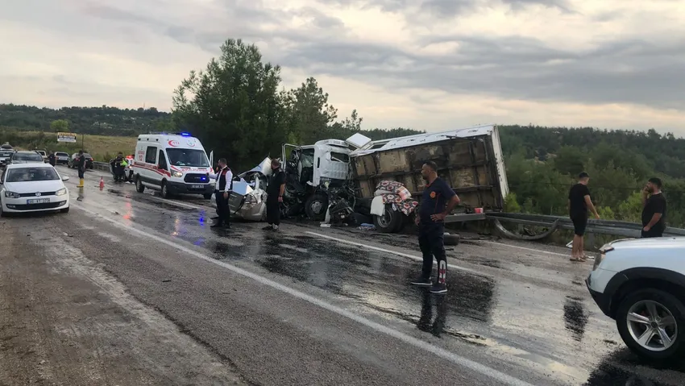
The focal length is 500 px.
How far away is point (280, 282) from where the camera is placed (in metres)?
7.03

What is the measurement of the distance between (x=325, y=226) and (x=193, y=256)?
226 inches

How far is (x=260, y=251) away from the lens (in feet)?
31.0

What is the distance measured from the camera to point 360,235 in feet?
40.8

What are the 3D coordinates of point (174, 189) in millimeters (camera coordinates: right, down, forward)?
(-6691, -128, 20109)

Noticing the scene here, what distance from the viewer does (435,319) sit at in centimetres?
558

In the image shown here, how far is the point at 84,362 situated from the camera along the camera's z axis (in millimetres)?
4180

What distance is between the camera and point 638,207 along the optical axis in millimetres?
22234

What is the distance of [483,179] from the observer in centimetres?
1344

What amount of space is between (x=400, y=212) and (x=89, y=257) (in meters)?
7.45

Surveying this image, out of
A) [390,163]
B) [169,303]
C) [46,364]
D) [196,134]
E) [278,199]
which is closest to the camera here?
[46,364]

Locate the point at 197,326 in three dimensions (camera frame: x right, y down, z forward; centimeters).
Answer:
(-146, 135, 508)

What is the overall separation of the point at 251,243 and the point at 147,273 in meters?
3.18

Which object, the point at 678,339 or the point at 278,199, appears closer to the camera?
the point at 678,339

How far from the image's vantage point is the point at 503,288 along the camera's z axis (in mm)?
7289

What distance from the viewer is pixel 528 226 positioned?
573 inches

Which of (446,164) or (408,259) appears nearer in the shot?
(408,259)

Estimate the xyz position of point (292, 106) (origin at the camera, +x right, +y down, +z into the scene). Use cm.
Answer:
(-374, -640, 3750)

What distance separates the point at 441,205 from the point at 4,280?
6.06 m

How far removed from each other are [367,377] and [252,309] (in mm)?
2137

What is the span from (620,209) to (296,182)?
46.2ft

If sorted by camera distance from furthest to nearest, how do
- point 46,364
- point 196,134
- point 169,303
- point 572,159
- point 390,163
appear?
point 572,159, point 196,134, point 390,163, point 169,303, point 46,364

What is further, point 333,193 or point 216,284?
point 333,193
